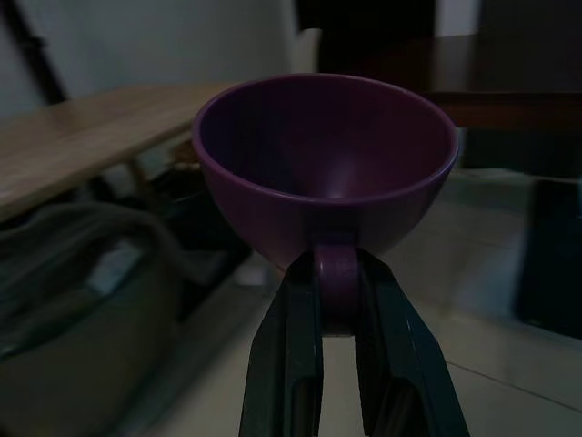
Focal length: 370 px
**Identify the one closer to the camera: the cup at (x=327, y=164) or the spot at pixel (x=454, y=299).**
The cup at (x=327, y=164).

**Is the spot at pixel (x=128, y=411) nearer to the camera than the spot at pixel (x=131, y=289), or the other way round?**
The spot at pixel (x=131, y=289).

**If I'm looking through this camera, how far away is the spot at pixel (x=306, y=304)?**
8.3 centimetres.

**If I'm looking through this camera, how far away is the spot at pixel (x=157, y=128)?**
68.2 centimetres.

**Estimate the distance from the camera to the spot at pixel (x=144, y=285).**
86.6 centimetres.

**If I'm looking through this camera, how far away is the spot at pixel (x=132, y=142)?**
62.8 centimetres.

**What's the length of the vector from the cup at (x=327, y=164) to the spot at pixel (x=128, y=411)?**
106.4 centimetres.

